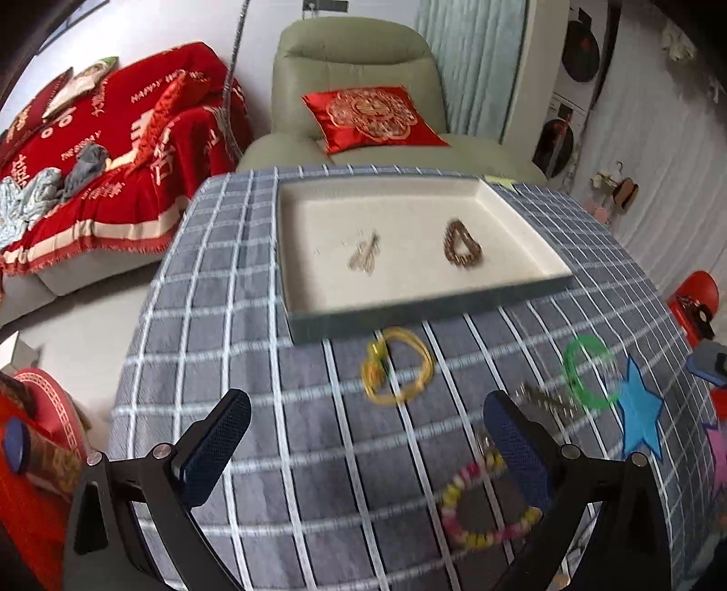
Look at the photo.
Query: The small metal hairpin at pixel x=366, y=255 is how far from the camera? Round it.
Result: It's roughly 26 cm from the lens.
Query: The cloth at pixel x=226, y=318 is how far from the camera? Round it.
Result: It's roughly 21 cm from the lens.
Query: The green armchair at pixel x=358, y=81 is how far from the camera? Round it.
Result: It's roughly 87 cm from the lens.
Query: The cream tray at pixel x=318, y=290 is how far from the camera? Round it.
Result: It's roughly 23 cm from the lens.
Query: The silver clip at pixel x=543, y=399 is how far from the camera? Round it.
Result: It's roughly 18 cm from the lens.
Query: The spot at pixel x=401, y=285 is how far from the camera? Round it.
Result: It's roughly 24 cm from the lens.
